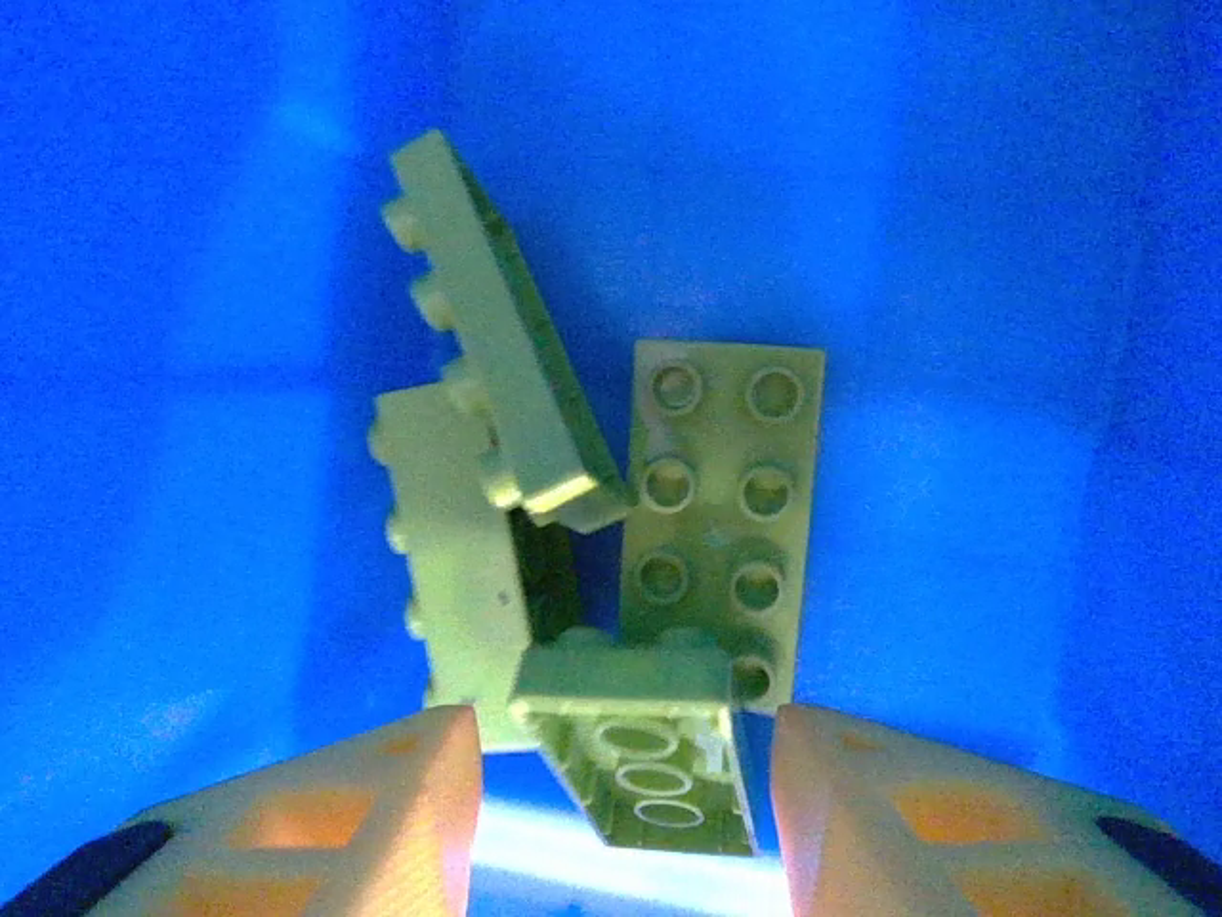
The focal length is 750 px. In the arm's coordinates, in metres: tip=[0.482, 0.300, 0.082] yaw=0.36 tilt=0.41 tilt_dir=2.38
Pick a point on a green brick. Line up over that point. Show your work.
Green brick: at (638, 755)
Where the gripper would land: (641, 703)
Offset right in the image: about -0.002 m
Offset up in the image: about -0.011 m
Image right, in the arm's axes = (cos(yaw), sin(yaw)) = (cos(0.36), sin(0.36)) = (0.936, 0.352)
Image up, in the arm's axes = (-sin(yaw), cos(yaw)) = (-0.352, 0.936)
Move = offset right * image right + offset up * image up = -0.002 * (0.936, 0.352) + (-0.011) * (-0.352, 0.936) = (0.002, -0.011) m
Target = tip + move = (0.482, 0.300) + (0.002, -0.011) = (0.484, 0.289) m
Length of the move = sqrt(0.002^2 + (-0.011)^2) = 0.011 m
Lined up before the move (within 0.02 m)? 0.011 < 0.02, so yes
